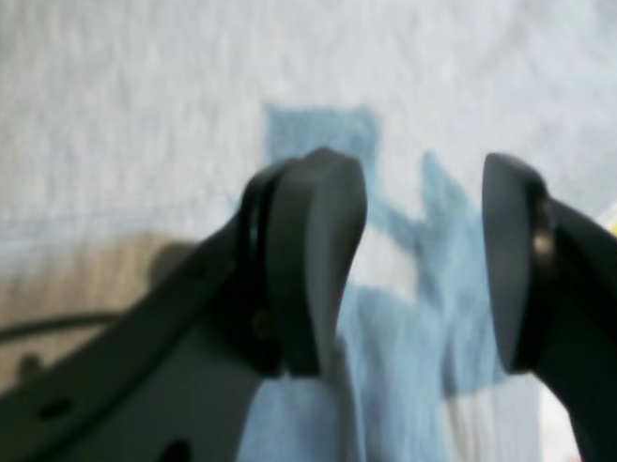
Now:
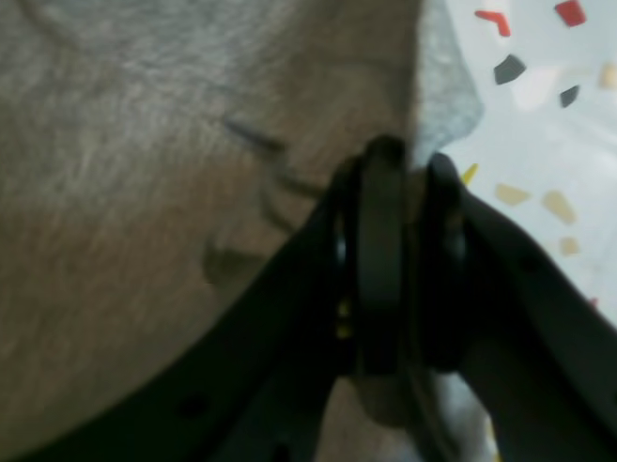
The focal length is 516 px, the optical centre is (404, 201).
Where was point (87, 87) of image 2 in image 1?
out of view
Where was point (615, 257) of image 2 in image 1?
out of view
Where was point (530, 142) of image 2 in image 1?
out of view
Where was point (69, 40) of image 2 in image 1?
out of view
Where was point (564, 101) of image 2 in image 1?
out of view
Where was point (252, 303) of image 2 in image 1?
on the gripper
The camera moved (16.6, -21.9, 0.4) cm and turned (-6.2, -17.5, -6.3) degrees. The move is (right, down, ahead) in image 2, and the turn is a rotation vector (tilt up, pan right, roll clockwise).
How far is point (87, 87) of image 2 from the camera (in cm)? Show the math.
In image 1: out of view, so can't triangulate
Depth by eye ≈ 12.3 cm
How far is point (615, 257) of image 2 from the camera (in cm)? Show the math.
In image 1: out of view, so can't triangulate
Depth by eye ≈ 16.9 cm
